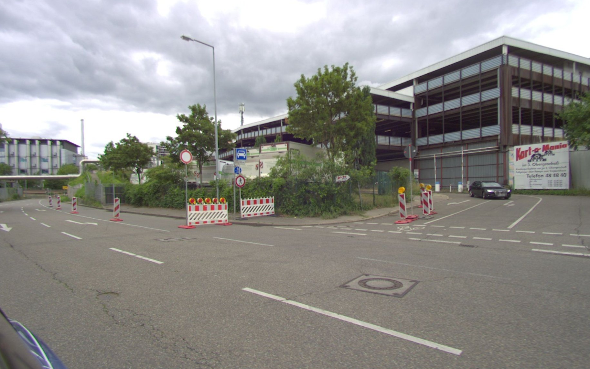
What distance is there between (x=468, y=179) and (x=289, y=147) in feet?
101

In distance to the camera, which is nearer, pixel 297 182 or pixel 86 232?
pixel 86 232

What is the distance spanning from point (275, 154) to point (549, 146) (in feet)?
92.9

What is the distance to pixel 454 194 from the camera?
3242cm

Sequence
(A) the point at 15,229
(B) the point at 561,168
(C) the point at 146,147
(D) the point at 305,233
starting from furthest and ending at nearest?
1. (C) the point at 146,147
2. (B) the point at 561,168
3. (A) the point at 15,229
4. (D) the point at 305,233

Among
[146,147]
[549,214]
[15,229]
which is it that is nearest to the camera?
[15,229]

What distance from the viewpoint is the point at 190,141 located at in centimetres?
2751

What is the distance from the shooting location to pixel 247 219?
53.4 feet

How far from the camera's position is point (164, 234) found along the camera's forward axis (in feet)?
36.7

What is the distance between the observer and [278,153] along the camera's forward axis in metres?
21.2

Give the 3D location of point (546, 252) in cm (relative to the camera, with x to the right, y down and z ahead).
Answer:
(586, 155, 753)

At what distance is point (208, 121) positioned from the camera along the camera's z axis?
2452 cm

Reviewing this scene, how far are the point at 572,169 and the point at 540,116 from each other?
2258 cm

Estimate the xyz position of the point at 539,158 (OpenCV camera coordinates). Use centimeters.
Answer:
(2408, -245, 3190)

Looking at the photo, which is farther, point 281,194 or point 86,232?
point 281,194

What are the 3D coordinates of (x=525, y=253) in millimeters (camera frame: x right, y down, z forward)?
(5257, 1529, 7362)

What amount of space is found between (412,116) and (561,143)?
19099 mm

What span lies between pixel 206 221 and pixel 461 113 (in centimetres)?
3984

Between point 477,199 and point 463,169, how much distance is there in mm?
17063

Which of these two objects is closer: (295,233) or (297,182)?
(295,233)

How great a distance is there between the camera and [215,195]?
22.6 metres

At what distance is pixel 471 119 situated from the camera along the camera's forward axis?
49298mm

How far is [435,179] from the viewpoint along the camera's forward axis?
44.1 meters
